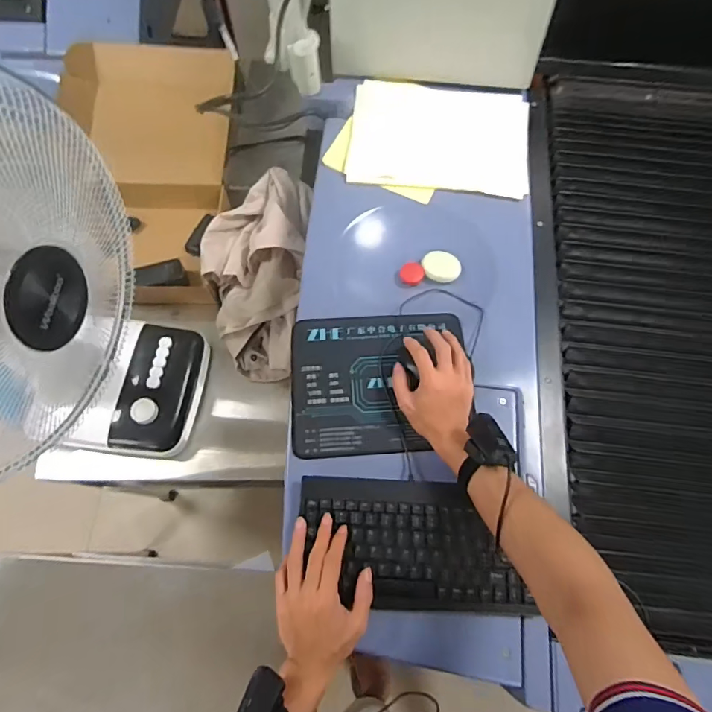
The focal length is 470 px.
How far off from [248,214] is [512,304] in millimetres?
577

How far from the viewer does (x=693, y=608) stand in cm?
59.1

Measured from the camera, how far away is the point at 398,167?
81.0 cm

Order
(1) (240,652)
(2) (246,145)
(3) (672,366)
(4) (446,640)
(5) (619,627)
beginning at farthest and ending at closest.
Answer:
(2) (246,145) → (1) (240,652) → (3) (672,366) → (4) (446,640) → (5) (619,627)

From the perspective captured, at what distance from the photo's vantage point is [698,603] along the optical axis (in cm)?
59.2

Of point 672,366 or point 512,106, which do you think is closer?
point 672,366

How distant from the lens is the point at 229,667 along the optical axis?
0.806m

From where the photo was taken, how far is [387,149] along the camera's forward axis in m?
0.825

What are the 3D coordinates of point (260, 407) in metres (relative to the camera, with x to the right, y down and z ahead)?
(-0.208, 0.111, 1.012)

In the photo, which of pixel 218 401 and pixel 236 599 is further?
pixel 218 401

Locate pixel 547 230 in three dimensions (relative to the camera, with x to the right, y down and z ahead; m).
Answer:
(0.319, -0.209, 0.774)

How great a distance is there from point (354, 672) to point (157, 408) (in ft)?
3.152

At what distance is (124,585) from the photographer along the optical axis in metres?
0.835

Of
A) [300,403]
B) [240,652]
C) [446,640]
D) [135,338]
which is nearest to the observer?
[446,640]

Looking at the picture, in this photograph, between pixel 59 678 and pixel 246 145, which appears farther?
pixel 246 145

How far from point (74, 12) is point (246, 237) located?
740mm

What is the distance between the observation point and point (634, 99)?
87.1cm

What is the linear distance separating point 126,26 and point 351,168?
77.3 centimetres

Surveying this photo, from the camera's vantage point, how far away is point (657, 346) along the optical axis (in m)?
0.731

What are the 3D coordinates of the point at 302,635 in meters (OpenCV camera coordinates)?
(-0.059, 0.309, 0.515)

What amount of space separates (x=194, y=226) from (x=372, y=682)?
1.194 m

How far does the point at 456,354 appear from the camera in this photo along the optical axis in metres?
0.622

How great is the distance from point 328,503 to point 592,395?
1.355 feet
